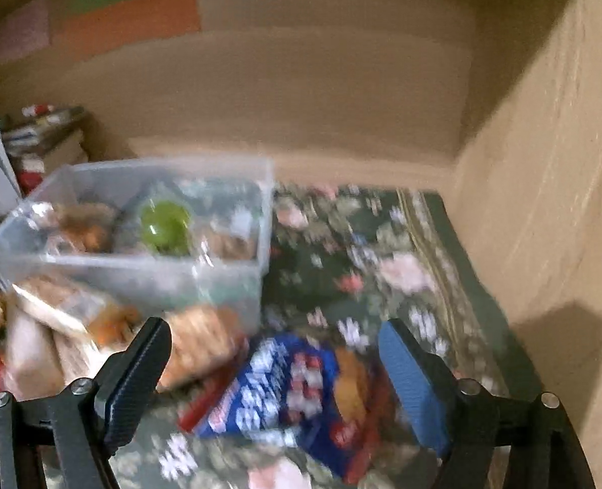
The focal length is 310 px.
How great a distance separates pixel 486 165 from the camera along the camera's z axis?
275mm

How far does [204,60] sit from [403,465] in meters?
0.415

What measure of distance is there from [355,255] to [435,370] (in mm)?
225

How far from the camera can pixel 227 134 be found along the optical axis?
0.366 m

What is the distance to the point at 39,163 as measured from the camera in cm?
28.3

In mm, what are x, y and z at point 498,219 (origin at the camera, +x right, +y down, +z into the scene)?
(190, -24, 257)

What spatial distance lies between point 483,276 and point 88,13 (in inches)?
21.99

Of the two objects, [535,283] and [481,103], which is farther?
[481,103]

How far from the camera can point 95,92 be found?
32.2cm

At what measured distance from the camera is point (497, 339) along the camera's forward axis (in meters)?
0.219

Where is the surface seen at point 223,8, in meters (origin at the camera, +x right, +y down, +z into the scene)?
(-0.078, -0.260, 0.264)

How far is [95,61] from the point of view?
0.294 metres

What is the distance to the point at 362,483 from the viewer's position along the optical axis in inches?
5.24

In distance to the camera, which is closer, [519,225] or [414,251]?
[519,225]

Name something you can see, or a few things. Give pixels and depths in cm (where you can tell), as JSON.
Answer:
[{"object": "clear plastic bin", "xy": [120, 267]}, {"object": "green jelly cup", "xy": [164, 226], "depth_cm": 26.0}, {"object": "blue snack bag", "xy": [293, 394], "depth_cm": 13.5}]

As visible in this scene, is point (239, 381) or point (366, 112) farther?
point (366, 112)

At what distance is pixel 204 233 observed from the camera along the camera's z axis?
240 millimetres

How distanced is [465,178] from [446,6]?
20.3cm
